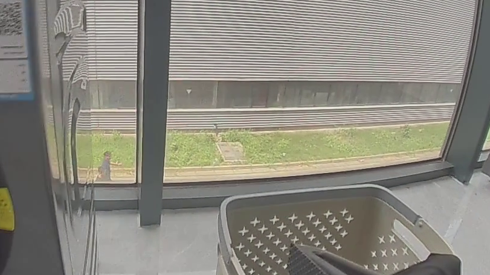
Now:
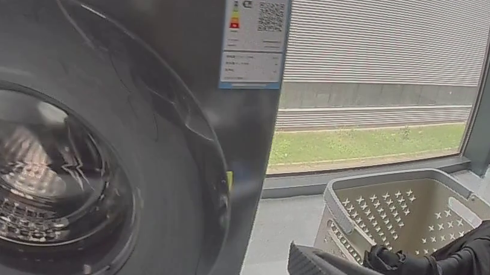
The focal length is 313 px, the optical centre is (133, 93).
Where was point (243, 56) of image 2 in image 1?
out of view
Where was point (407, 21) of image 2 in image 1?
[370, 13]
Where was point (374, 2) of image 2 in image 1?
out of view
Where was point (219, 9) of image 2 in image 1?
out of view
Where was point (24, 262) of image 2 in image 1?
out of view
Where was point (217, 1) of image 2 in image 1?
out of view
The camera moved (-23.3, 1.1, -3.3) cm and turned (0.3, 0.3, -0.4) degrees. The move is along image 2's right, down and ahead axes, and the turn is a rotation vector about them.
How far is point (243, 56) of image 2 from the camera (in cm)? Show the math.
In image 1: out of view, so can't triangulate
Estimated depth ≈ 28.4 cm
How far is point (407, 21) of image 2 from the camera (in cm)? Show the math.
In image 1: (370, 13)
Lens distortion: too large to triangulate
Estimated depth ≈ 94.9 cm
